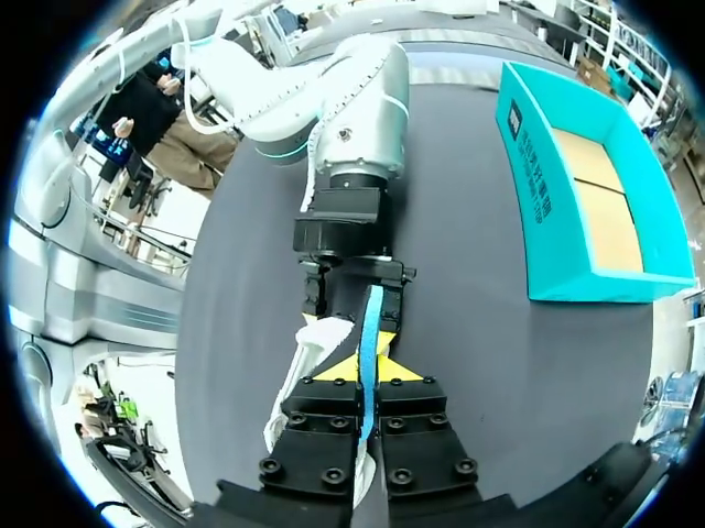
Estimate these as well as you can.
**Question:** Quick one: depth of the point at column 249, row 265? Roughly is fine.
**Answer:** 369 mm

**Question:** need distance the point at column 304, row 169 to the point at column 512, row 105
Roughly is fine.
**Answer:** 389 mm

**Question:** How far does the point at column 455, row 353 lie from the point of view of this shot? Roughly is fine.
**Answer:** 256 mm

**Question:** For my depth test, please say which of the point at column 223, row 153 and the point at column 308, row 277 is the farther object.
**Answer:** the point at column 223, row 153

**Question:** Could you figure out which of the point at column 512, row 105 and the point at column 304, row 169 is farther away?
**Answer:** the point at column 304, row 169

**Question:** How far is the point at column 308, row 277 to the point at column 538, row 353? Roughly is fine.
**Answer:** 309 mm

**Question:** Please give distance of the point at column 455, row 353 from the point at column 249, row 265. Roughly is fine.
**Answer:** 353 mm

